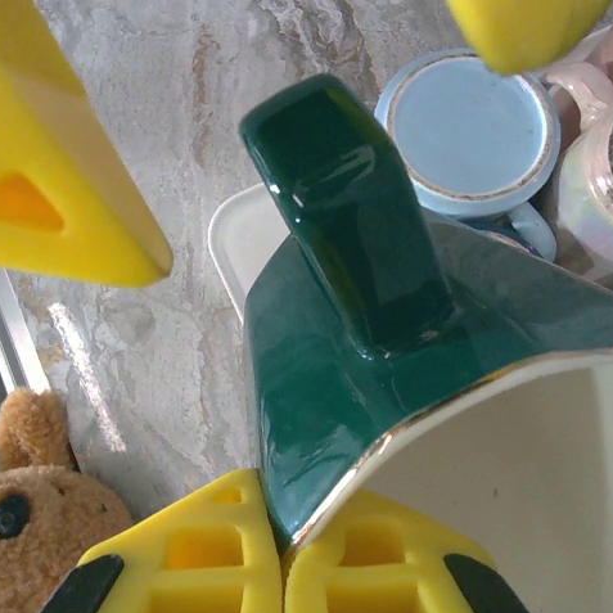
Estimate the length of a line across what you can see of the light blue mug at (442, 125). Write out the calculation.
Real size ≈ 10.1 cm
Endpoints: (379, 99), (551, 172)
Size in the image = √((551 - 379)² + (172 - 99)²) = 187 px
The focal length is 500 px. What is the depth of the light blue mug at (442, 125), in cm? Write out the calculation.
Distance from the camera = focal length × real size / size in the image = 500 × 10.1 / 187 = 27.0 cm
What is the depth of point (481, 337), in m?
0.06
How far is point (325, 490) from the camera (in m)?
0.06
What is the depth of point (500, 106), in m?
0.28
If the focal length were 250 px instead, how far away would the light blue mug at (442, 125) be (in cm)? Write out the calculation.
Distance from the camera = focal length × real size / size in the image = 250 × 10.1 / 187 = 13.5 cm
